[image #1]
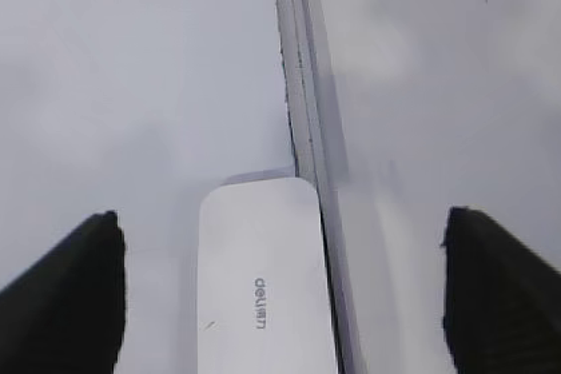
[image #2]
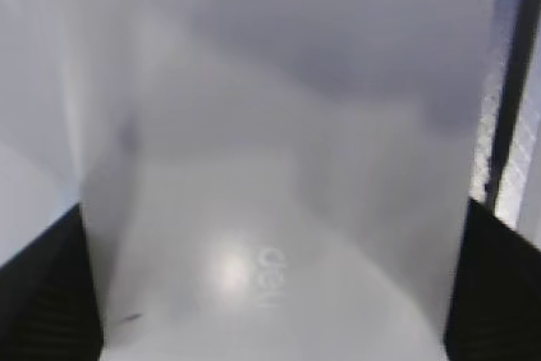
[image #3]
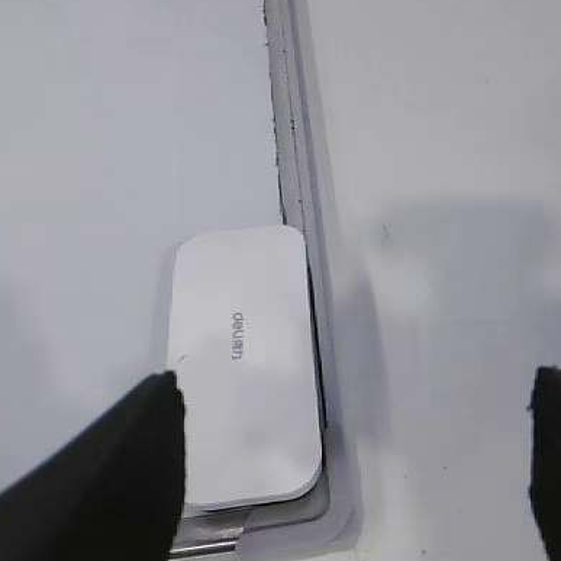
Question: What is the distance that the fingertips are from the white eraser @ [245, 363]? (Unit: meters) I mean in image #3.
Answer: 0.173 metres

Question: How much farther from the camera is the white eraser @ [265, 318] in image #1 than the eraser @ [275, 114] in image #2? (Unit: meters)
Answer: 0.197 metres

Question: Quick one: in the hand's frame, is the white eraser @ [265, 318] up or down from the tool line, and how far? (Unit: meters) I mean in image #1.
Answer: Down 0.127 metres

